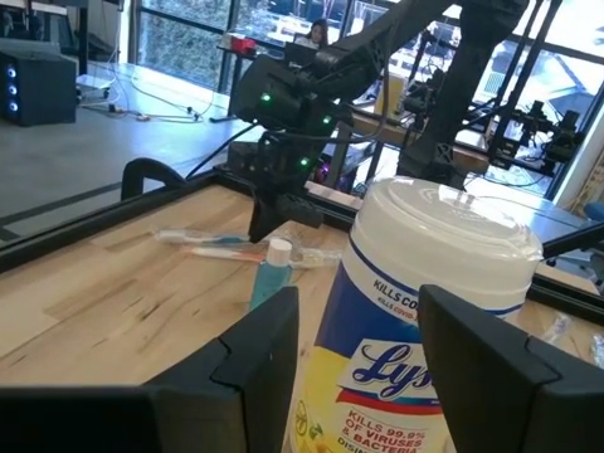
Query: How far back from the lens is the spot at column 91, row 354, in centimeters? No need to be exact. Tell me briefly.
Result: The spot at column 91, row 354 is at a depth of 35 centimeters.
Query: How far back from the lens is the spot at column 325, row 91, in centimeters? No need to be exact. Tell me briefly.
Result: The spot at column 325, row 91 is at a depth of 49 centimeters.
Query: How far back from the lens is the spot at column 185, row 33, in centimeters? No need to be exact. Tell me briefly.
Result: The spot at column 185, row 33 is at a depth of 491 centimeters.
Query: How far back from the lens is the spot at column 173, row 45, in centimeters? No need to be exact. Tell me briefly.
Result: The spot at column 173, row 45 is at a depth of 503 centimeters.
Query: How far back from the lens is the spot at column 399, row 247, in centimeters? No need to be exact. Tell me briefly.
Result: The spot at column 399, row 247 is at a depth of 20 centimeters.
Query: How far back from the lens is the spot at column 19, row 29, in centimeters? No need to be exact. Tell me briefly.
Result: The spot at column 19, row 29 is at a depth of 327 centimeters.
